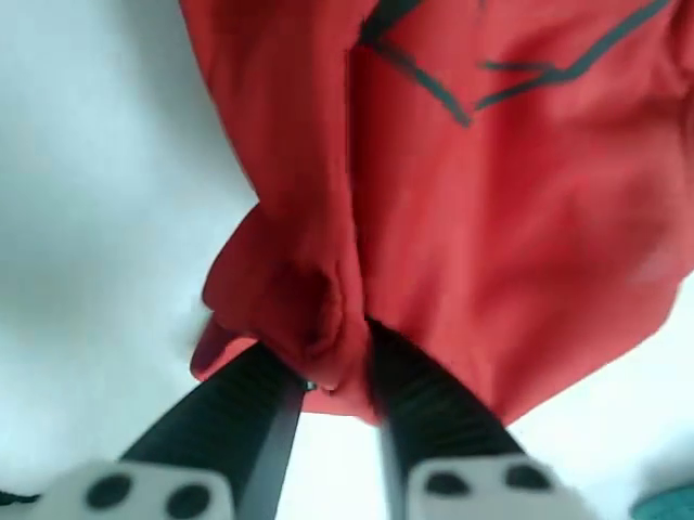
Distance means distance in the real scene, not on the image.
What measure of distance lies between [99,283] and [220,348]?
0.041m

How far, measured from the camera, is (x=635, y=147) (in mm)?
136

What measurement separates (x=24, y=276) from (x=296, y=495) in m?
0.116

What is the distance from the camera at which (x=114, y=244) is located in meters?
0.145

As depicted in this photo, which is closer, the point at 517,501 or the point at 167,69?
the point at 517,501

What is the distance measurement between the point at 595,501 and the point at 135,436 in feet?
0.566

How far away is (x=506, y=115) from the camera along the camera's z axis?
0.441ft

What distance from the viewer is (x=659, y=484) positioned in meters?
0.188

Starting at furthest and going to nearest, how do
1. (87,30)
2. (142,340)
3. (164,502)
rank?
(142,340) → (87,30) → (164,502)

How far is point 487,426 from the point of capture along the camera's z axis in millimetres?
91

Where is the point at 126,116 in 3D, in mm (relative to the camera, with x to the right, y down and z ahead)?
(-62, -39, 133)

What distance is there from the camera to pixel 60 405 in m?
0.161

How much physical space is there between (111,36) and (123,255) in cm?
6.0

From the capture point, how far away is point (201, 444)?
8.5cm

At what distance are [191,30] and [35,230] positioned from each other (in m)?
0.073

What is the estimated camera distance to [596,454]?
182 millimetres

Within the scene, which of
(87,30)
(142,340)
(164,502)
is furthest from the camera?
(142,340)

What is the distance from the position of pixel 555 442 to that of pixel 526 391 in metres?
0.034

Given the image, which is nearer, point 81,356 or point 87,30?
point 87,30

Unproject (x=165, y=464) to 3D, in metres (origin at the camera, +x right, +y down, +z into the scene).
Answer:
(-0.031, 0.033, 0.079)

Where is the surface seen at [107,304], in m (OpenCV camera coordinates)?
(-0.076, 0.014, 0.151)

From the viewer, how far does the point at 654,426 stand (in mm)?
179

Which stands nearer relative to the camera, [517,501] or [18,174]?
[517,501]
